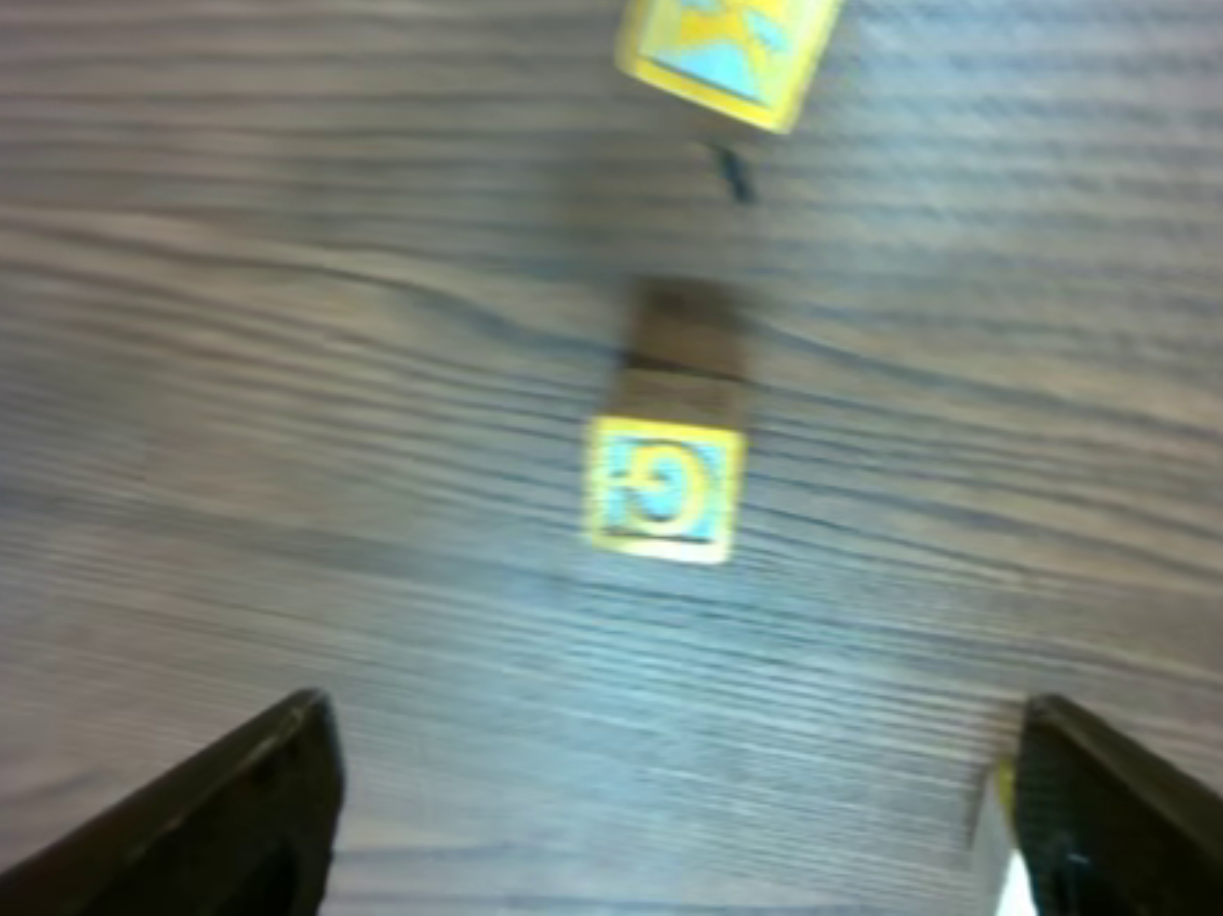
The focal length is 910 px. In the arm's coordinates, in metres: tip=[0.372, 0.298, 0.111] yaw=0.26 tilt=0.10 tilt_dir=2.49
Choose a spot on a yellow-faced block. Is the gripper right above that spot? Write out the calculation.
Yellow-faced block: pixel (665, 437)
Going straight down, the gripper lands at: (702, 435)
Gap right in the picture ≈ -0.008 m
Gap up in the picture ≈ -0.001 m
Picture right, in the arm's axes = (cos(yaw), sin(yaw)) = (cos(0.26), sin(0.26)) = (0.966, 0.257)
Picture up, in the arm's axes = (-sin(yaw), cos(yaw)) = (-0.257, 0.966)
Move = gap right × picture right + gap up × picture up = -0.008 × (0.966, 0.257) + (-0.001) × (-0.257, 0.966) = (-0.007, -0.003) m
Target = tip + move = (0.372, 0.298) + (-0.007, -0.003) = (0.365, 0.295) m
Distance to move = √((-0.007)² + (-0.003)²) = 0.008 m
Lined up (within 0.02 m)? 0.008 < 0.02, so yes
